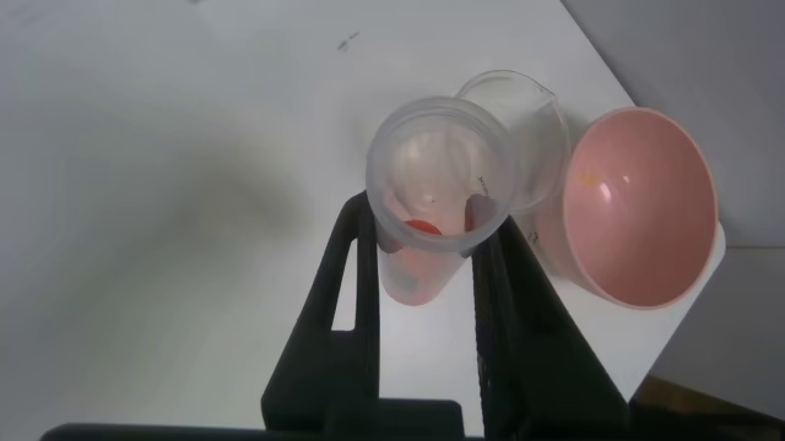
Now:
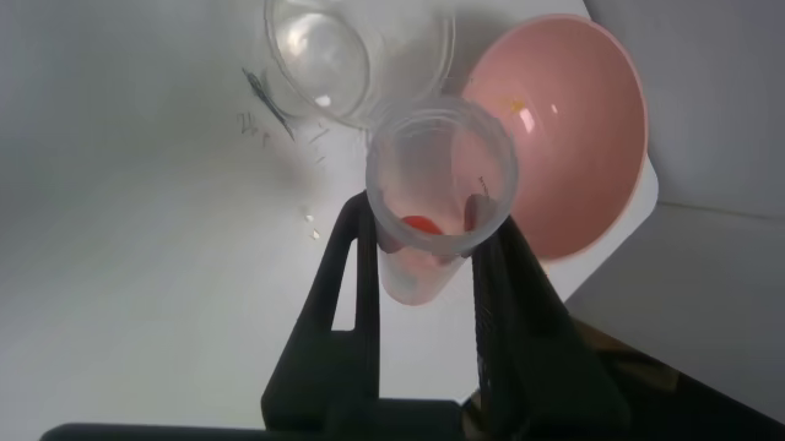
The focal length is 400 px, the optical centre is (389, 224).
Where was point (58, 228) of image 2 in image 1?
[251, 322]
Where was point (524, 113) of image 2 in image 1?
[602, 186]
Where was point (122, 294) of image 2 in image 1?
hidden
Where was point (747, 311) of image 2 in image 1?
out of view
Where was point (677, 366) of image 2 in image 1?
out of view
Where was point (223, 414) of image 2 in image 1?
out of view
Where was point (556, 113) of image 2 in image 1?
[628, 182]
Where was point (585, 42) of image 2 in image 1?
[649, 126]
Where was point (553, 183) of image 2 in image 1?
[637, 241]
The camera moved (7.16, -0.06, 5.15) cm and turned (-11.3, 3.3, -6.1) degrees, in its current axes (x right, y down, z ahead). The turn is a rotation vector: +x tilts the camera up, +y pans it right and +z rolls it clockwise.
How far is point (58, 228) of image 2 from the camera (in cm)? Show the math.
Same point in image 1: (251, 322)
Lens distortion: small
With the camera's turn undone = (251, 322) rotated by (11.3, -3.3, 6.1) degrees = (223, 226)
Shift in x = 223 - 58 = 165 px
Pixels from centre = 223 - 389 = -166 px
Depth = (focal length * move right - pixels from centre * move ahead) / shift = (400 * 7.16 - (-166) * 5.15) / 165 = (2864 - (-854.9)) / 165 = 3718.9 / 165 = 22.5 cm
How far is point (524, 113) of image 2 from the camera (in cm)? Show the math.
Same point in image 1: (602, 186)
Lens distortion: small
With the camera's turn undone = (602, 186) rotated by (11.3, -3.3, 6.1) degrees = (587, 128)
Shift in x = 587 - 524 = 63 px
Pixels from centre = 587 - 389 = 198 px
Depth = (focal length * move right - pixels from centre * move ahead) / shift = (400 * 7.16 - 198 * 5.15) / 63 = (2864 - 1019.7) / 63 = 1844.3 / 63 = 29.3 cm
